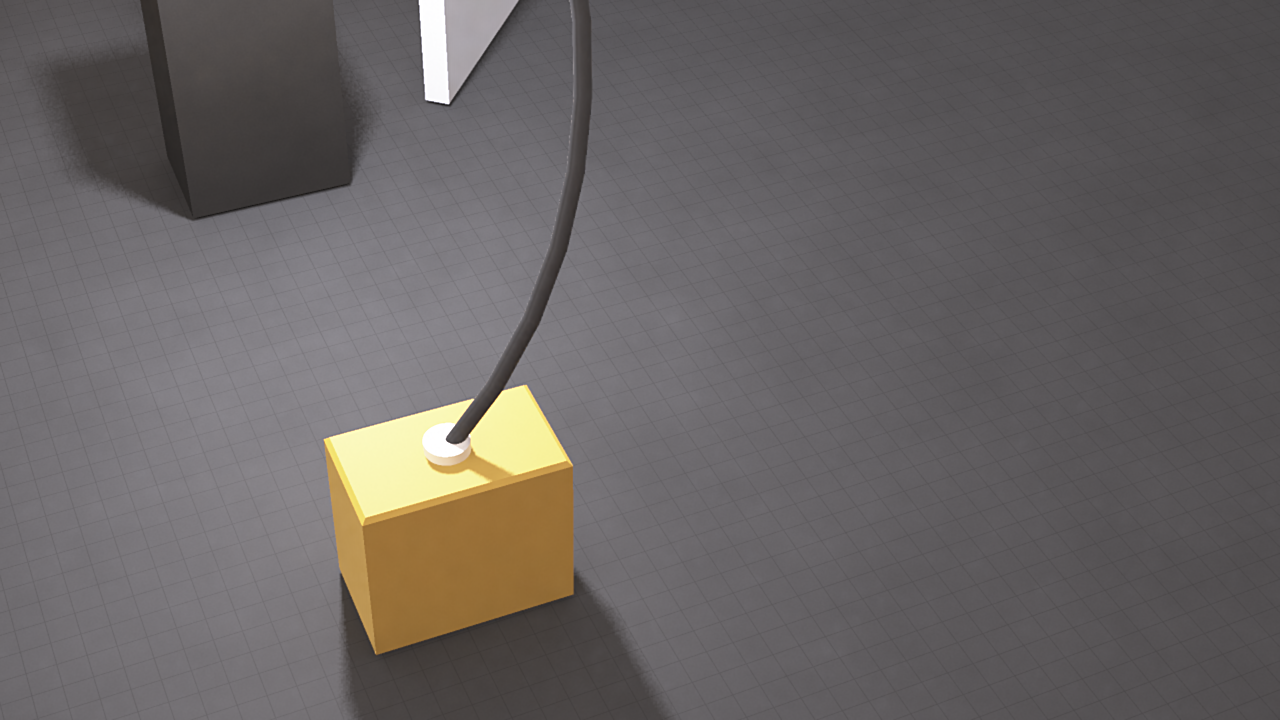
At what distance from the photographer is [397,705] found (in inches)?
29.58

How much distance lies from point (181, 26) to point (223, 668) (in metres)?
0.327

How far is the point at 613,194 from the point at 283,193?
0.174 meters

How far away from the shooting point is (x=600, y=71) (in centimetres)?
110.3

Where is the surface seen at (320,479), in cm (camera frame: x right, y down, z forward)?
(-14.2, 5.3, 84.6)

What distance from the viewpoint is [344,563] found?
786 millimetres

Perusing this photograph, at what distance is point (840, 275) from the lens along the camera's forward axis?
964 millimetres

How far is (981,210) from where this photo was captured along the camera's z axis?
1009 mm

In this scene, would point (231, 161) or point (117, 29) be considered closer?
point (231, 161)

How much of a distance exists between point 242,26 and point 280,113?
56mm

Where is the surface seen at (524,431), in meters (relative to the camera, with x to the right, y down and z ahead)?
(-0.046, 0.029, 0.757)

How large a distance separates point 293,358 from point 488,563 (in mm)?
198

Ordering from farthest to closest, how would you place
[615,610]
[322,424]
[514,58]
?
[514,58]
[322,424]
[615,610]

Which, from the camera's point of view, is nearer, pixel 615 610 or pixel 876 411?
pixel 615 610

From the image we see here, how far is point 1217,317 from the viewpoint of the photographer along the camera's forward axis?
3.101ft

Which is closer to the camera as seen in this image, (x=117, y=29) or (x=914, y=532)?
(x=914, y=532)

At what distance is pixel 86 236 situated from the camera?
3.200 ft

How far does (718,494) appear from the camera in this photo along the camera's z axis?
84.4cm

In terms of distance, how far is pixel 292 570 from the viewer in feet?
2.639

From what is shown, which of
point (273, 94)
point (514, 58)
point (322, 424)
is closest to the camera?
point (322, 424)

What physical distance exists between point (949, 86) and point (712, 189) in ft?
0.576

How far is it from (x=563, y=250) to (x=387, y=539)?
0.131 m

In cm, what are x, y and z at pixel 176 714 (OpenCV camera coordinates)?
(-18.2, 13.9, 74.6)
